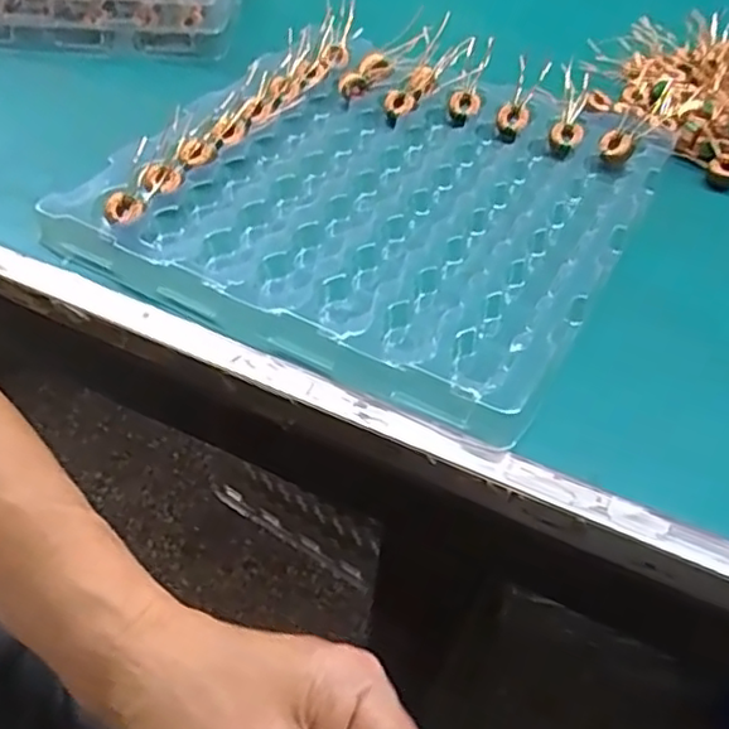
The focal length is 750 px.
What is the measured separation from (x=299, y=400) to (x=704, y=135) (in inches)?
13.23

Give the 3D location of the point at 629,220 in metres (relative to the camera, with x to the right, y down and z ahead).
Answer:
(0.154, -0.084, 0.432)

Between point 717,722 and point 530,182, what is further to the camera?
point 717,722

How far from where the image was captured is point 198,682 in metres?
0.245

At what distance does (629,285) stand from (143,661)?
1.045 ft

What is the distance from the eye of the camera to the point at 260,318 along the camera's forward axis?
1.242ft

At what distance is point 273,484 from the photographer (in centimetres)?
107.6

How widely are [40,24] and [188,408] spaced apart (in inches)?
14.55

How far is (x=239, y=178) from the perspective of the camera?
0.464m

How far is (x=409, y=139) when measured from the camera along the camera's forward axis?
0.493 metres

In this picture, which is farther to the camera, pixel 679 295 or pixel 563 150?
pixel 563 150

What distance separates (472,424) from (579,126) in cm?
25.9

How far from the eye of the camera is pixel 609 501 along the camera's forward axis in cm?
31.5

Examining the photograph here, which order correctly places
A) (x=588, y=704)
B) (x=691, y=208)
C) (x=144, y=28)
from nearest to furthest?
(x=691, y=208), (x=144, y=28), (x=588, y=704)

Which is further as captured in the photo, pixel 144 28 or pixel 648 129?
pixel 144 28

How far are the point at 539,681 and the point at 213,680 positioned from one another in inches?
32.74

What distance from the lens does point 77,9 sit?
1.858 feet

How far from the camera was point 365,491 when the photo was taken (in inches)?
14.40

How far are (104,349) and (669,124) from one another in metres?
0.393

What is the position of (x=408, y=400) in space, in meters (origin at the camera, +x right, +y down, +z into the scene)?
(0.020, 0.017, 0.347)

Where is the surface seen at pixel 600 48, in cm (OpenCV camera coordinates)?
(18.6, -24.9, 58.7)

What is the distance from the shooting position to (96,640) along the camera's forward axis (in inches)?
10.22

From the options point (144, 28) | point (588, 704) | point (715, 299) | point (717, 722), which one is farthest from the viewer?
point (588, 704)
